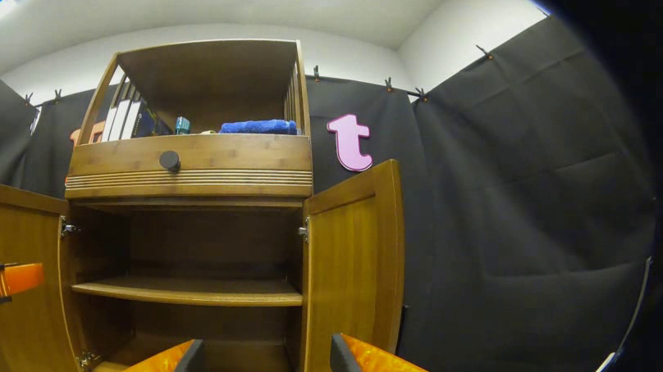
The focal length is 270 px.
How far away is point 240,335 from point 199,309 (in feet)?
0.566

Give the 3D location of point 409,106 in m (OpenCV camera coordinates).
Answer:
(0.424, -0.475, 1.292)

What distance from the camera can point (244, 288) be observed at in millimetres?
548

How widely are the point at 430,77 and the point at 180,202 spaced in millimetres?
2180

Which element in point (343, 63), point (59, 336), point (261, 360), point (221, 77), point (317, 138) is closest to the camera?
point (59, 336)

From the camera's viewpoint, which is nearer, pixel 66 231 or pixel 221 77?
pixel 66 231

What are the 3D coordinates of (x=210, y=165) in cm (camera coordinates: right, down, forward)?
(-23.0, -5.2, 47.0)

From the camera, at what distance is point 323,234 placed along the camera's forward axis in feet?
1.455

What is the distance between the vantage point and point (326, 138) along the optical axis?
1.067m

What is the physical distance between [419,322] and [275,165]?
3.126ft

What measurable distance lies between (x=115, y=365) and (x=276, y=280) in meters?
0.552

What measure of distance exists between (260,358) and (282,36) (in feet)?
7.836

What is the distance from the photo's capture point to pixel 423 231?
1077 millimetres

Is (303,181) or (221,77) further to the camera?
(221,77)

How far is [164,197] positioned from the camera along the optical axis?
42.8 cm

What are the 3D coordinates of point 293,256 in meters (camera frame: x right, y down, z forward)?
(-0.096, 0.210, 0.659)

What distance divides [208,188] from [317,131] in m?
0.686

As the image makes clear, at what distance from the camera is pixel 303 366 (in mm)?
436

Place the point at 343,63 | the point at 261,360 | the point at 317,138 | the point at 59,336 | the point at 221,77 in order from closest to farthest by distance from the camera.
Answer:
1. the point at 59,336
2. the point at 261,360
3. the point at 221,77
4. the point at 317,138
5. the point at 343,63

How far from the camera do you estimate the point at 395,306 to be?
23.0cm

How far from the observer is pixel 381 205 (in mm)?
281

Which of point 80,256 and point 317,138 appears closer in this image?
point 80,256

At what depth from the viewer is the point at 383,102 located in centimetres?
124.9
